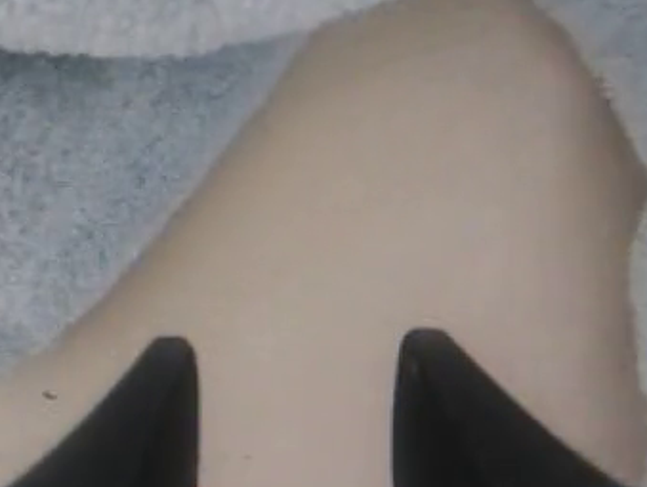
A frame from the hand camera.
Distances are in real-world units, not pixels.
Between point (376,123) and point (170,365), the distance is 9.9 cm.
From the viewpoint of this photo, point (376,123) is 19.1 cm away.
The beige table at (438,220) is at a depth of 19.3 cm.
Looking through the camera, point (378,12) is about 18.9 cm away.
The distance from the camera to point (111,329) comes out to 19.0 cm.
From the look of it, point (212,451) is 19.2 cm from the camera.
Point (107,105) appears at a camera distance of 16.6 cm.
Point (170,365) appears at a camera distance of 10.4 cm.
